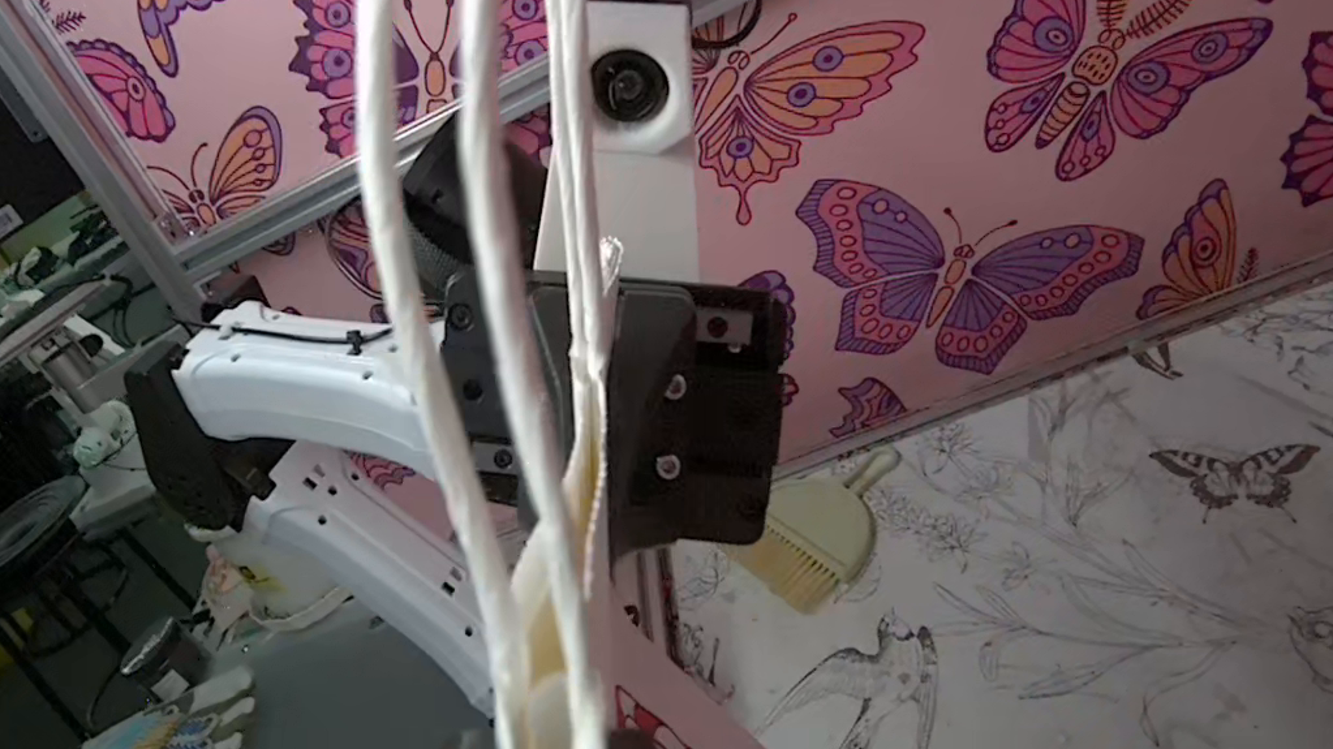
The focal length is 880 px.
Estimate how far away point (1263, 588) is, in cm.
52.3
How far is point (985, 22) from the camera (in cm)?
68.1
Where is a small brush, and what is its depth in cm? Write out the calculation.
Pixel: (820, 529)
Edge pixels: (769, 591), (876, 456)
Size in the image = √((876 - 769)² + (591 - 456)²) = 172 px
True size ≈ 14.4 cm
Distance = focal length × true size / size in the image = 880 × 14.4 / 172 = 73.7 cm
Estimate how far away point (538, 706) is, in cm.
8.9
